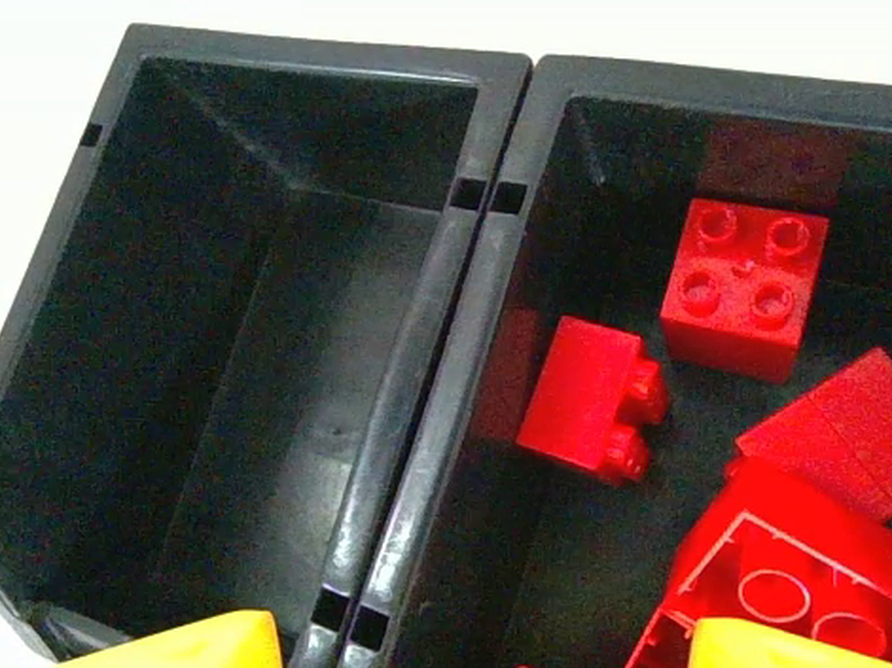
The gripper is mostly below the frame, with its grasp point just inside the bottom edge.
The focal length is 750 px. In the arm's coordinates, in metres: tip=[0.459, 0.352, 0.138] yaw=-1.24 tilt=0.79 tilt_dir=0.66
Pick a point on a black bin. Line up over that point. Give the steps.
Black bin: at (784, 87)
Spot straight below the gripper: (622, 629)
Offset right in the image ≈ 0.048 m
Offset up in the image ≈ 0.100 m
Image right, in the arm's axes = (cos(yaw), sin(yaw)) = (cos(-1.24), sin(-1.24)) = (0.325, -0.946)
Image up, in the arm's axes = (-sin(yaw), cos(yaw)) = (0.946, 0.325)
Move = offset right × image right + offset up × image up = 0.048 × (0.325, -0.946) + 0.100 × (0.946, 0.325) = (0.110, -0.013) m
Goal = tip + move = (0.459, 0.352) + (0.110, -0.013) = (0.569, 0.339) m
Distance to move = √(0.110² + (-0.013)²) = 0.111 m
Lined up before the move (within 0.02 m)? 0.111 ≥ 0.02, so no
